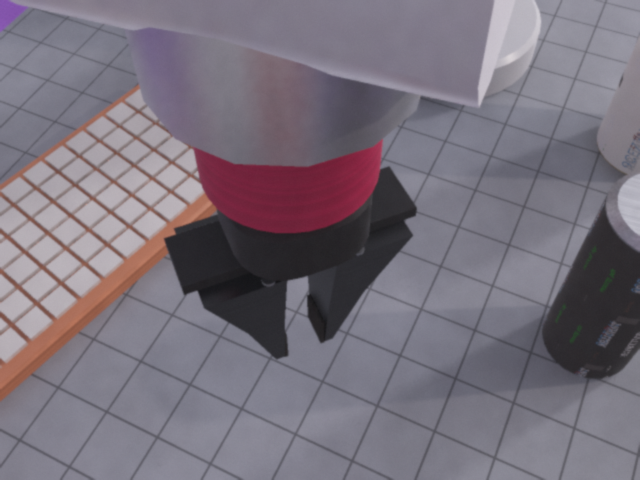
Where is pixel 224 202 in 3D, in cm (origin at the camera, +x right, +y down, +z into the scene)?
(-2.9, -1.1, 21.3)

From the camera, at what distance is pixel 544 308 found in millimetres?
441

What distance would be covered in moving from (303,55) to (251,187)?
66 millimetres

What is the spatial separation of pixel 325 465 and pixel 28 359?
18.7 centimetres

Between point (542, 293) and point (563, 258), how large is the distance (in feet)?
0.106

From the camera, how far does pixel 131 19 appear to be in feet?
0.491

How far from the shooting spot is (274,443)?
39.6 centimetres

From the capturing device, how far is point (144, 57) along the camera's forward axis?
169 mm

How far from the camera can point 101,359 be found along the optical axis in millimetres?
429

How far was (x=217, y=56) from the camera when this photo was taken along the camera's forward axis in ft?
0.492

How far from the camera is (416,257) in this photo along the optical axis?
1.528ft

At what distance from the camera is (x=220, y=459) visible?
0.392 metres

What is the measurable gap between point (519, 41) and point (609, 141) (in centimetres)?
10.5

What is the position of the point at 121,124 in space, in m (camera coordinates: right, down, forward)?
(-0.149, -0.086, 0.522)

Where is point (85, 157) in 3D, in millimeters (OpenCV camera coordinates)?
(-169, -59, 501)

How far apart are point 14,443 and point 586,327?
1.070ft

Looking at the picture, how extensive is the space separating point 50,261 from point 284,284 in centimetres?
26.0

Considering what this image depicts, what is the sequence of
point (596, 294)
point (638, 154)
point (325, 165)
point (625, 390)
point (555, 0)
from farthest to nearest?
point (555, 0) > point (638, 154) > point (625, 390) > point (596, 294) > point (325, 165)

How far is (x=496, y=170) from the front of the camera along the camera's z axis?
0.507 m

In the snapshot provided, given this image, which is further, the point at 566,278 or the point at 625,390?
the point at 625,390

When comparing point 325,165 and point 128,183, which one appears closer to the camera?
point 325,165

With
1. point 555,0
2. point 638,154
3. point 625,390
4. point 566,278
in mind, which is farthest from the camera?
point 555,0

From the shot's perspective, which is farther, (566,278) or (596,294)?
(566,278)
